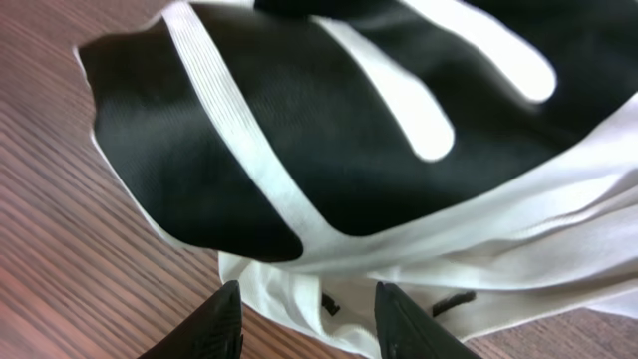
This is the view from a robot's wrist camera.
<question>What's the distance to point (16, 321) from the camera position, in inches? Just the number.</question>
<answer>7.6</answer>
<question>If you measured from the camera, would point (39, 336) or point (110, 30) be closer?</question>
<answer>point (110, 30)</answer>
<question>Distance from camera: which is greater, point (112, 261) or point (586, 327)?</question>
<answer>point (112, 261)</answer>
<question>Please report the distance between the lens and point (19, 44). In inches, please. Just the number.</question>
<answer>6.1</answer>
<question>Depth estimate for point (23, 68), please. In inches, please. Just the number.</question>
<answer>6.2</answer>
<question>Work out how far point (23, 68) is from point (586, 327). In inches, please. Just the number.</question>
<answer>10.7</answer>
